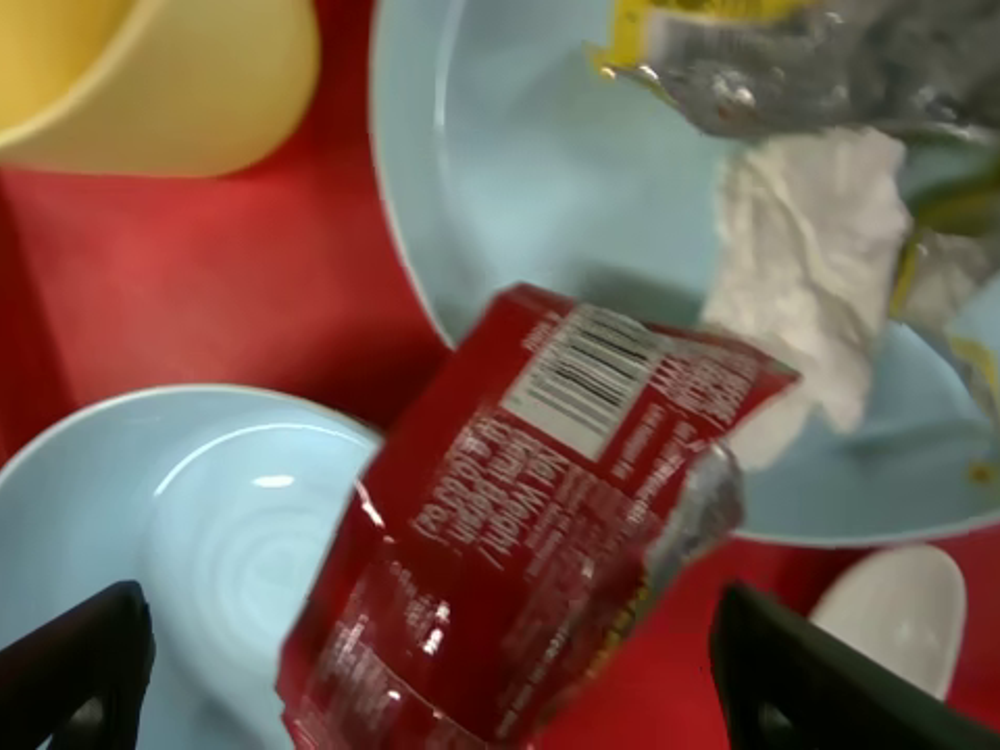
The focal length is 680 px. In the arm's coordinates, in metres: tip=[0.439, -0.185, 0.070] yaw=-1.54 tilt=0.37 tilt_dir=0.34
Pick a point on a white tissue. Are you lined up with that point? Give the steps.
White tissue: pixel (811, 230)
Where the gripper would land: (437, 591)
Offset right in the picture ≈ 0.059 m
Offset up in the picture ≈ 0.056 m
Picture right, in the arm's axes = (cos(yaw), sin(yaw)) = (cos(-1.54), sin(-1.54)) = (0.031, -1.000)
Picture up, in the arm's axes = (-sin(yaw), cos(yaw)) = (1.000, 0.031)
Move = offset right × picture right + offset up × picture up = 0.059 × (0.031, -1.000) + 0.056 × (1.000, 0.031) = (0.058, -0.057) m
Target = tip + move = (0.439, -0.185) + (0.058, -0.057) = (0.497, -0.242) m
Length of the move = √(0.058² + (-0.057)²) = 0.081 m
Lined up (within 0.02 m)? 0.081 ≥ 0.02, so no
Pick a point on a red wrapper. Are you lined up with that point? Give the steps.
Red wrapper: pixel (540, 519)
Where the gripper would land: (437, 591)
Offset right in the picture ≈ 0.015 m
Offset up in the picture ≈ 0.012 m
Picture right, in the arm's axes = (cos(yaw), sin(yaw)) = (cos(-1.54), sin(-1.54)) = (0.031, -1.000)
Picture up, in the arm's axes = (-sin(yaw), cos(yaw)) = (1.000, 0.031)
Move = offset right × picture right + offset up × picture up = 0.015 × (0.031, -1.000) + 0.012 × (1.000, 0.031) = (0.012, -0.015) m
Target = tip + move = (0.439, -0.185) + (0.012, -0.015) = (0.451, -0.200) m
Length of the move = √(0.012² + (-0.015)²) = 0.019 m
Lined up (within 0.02 m)? 0.019 < 0.02, so yes
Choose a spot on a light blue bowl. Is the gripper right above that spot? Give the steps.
Light blue bowl: pixel (165, 544)
Where the gripper would land: (437, 591)
Offset right in the picture ≈ -0.079 m
Offset up in the picture ≈ -0.020 m, ignoring height (the point only appears above the landing spot because of the viewpoint)
Picture right, in the arm's axes = (cos(yaw), sin(yaw)) = (cos(-1.54), sin(-1.54)) = (0.031, -1.000)
Picture up, in the arm's axes = (-sin(yaw), cos(yaw)) = (1.000, 0.031)
Move = offset right × picture right + offset up × picture up = -0.079 × (0.031, -1.000) + (-0.020) × (1.000, 0.031) = (-0.022, 0.078) m
Target = tip + move = (0.439, -0.185) + (-0.022, 0.078) = (0.417, -0.107) m
Length of the move = √((-0.022)² + 0.078²) = 0.081 m
Lined up (within 0.02 m)? 0.081 ≥ 0.02, so no
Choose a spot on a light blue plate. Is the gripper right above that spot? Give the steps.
Light blue plate: pixel (519, 169)
Where the gripper would land: (437, 591)
Offset right in the picture ≈ 0.010 m
Offset up in the picture ≈ 0.075 m
Picture right, in the arm's axes = (cos(yaw), sin(yaw)) = (cos(-1.54), sin(-1.54)) = (0.031, -1.000)
Picture up, in the arm's axes = (-sin(yaw), cos(yaw)) = (1.000, 0.031)
Move = offset right × picture right + offset up × picture up = 0.010 × (0.031, -1.000) + 0.075 × (1.000, 0.031) = (0.075, -0.008) m
Target = tip + move = (0.439, -0.185) + (0.075, -0.008) = (0.514, -0.193) m
Length of the move = √(0.075² + (-0.008)²) = 0.075 m
Lined up (within 0.02 m)? 0.075 ≥ 0.02, so no
